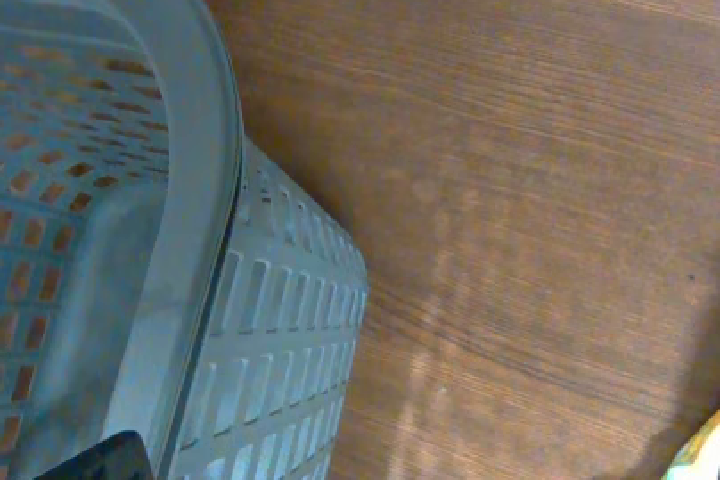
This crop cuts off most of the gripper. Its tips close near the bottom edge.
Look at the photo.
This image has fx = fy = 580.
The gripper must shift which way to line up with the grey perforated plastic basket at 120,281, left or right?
left
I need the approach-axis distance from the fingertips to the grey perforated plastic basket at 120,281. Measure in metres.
0.311 metres
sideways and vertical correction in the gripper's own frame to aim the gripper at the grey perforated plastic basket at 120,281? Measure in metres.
left 0.243 metres; down 0.136 metres
